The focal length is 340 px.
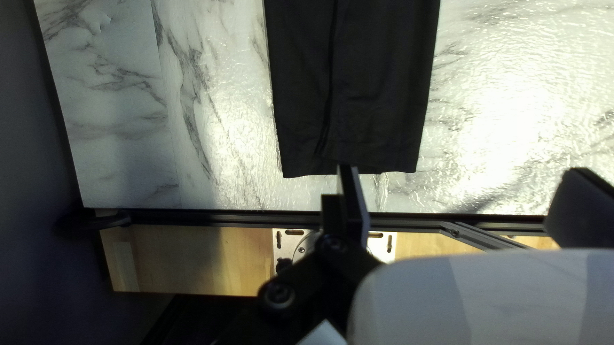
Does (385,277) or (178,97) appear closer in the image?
(385,277)

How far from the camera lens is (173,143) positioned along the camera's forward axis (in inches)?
19.59

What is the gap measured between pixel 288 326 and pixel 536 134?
0.47 metres

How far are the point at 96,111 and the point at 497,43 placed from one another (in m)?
0.53

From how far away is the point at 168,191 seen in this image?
524 millimetres

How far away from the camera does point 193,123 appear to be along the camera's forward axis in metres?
0.48

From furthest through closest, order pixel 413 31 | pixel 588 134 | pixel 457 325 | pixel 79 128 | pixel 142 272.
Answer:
pixel 142 272, pixel 79 128, pixel 588 134, pixel 413 31, pixel 457 325

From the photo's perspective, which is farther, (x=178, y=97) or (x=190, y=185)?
(x=190, y=185)

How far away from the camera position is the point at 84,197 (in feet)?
1.76

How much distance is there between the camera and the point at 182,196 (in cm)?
52.4

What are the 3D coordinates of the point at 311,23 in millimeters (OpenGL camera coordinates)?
(4, 192, -424)

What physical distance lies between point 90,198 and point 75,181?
0.03 m

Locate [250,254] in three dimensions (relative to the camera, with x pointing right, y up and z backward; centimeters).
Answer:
(-9.0, -11.5, -55.8)

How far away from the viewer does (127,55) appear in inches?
18.13

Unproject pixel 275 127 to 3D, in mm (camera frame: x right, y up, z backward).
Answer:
(-44, 74, -478)

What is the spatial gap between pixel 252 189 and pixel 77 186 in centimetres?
27.3

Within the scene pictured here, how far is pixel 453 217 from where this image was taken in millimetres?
499

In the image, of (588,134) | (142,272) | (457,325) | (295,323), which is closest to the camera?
(457,325)

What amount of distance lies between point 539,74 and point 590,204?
0.38 metres

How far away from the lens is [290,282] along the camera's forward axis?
10.1cm

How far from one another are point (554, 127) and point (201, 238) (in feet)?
1.71

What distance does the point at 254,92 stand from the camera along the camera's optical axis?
46.4 centimetres

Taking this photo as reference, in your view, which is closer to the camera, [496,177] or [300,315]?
[300,315]
